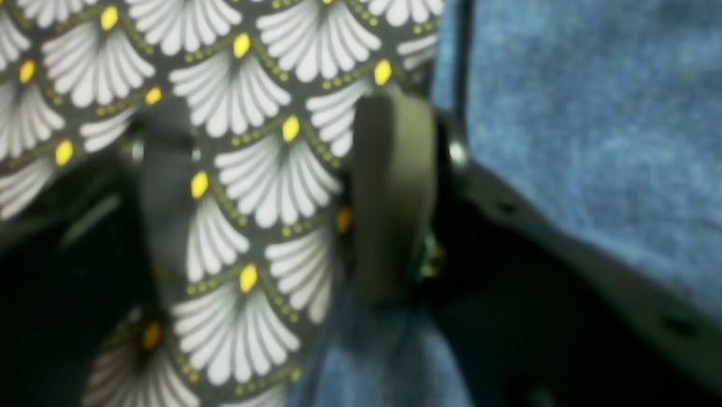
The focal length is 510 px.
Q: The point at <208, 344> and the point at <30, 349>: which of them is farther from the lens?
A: point at <208, 344>
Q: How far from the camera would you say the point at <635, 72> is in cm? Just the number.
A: 13.3
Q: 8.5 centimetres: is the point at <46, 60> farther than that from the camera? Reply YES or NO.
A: YES
